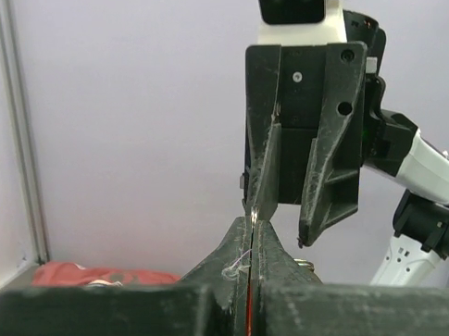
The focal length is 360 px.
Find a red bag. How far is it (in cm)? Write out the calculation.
Position in the image: (52, 274)
Edges: (34, 274), (163, 272)
Apparent size = √((163 − 34)² + (274 − 272)²) = 129 px
True size ≈ 29.9 cm
Distance = focal length × true size ÷ apparent size = 360 × 29.9 ÷ 129 = 83.4 cm
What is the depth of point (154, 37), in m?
0.729
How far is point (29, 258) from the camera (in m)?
0.933
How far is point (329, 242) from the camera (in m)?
0.816
